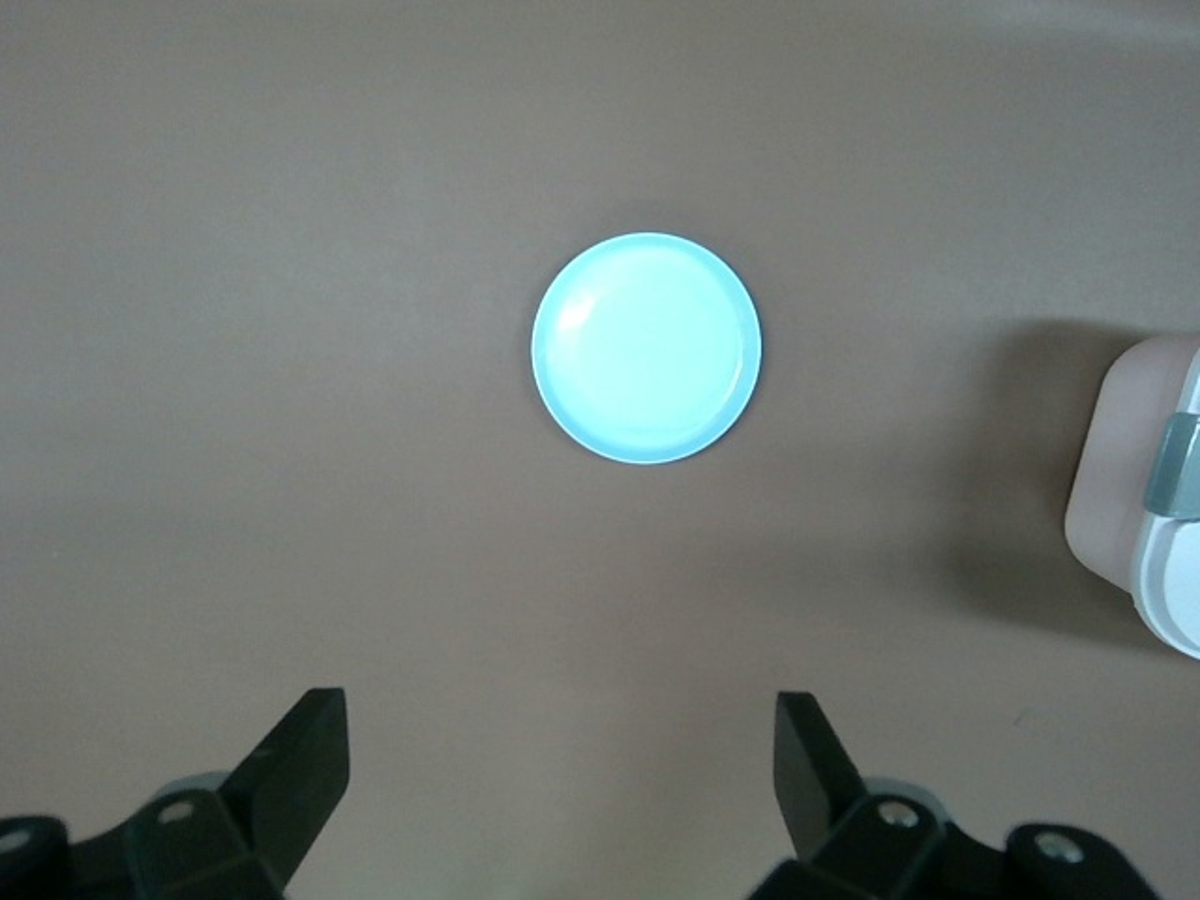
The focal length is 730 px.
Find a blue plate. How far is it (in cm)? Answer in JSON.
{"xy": [647, 338], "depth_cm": 60.0}
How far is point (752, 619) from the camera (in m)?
0.633
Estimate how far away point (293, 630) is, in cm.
66.2
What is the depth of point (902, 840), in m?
0.099
